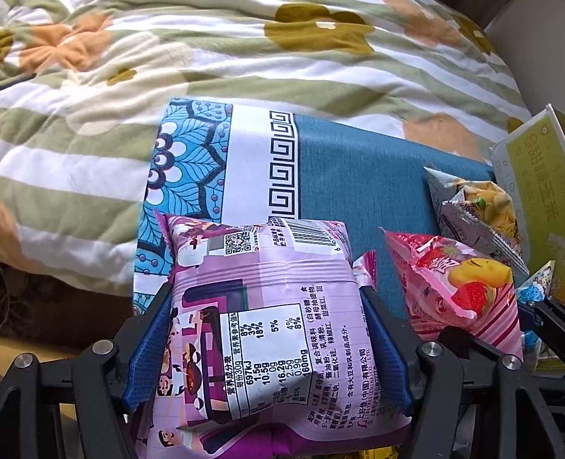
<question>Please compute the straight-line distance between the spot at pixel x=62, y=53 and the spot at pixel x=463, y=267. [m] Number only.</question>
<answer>0.782</answer>
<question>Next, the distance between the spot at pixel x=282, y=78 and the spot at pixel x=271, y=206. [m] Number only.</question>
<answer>0.375</answer>
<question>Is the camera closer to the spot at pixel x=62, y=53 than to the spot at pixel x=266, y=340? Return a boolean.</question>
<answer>False</answer>
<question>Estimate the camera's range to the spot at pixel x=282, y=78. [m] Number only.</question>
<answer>0.511</answer>
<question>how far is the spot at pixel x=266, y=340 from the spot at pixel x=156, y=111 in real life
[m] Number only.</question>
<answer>0.485</answer>
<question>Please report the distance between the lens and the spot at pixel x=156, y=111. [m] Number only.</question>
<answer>0.451</answer>
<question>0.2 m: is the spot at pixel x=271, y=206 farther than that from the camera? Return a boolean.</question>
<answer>True</answer>
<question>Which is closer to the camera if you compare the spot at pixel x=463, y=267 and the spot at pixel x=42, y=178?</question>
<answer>spot at pixel x=463, y=267</answer>
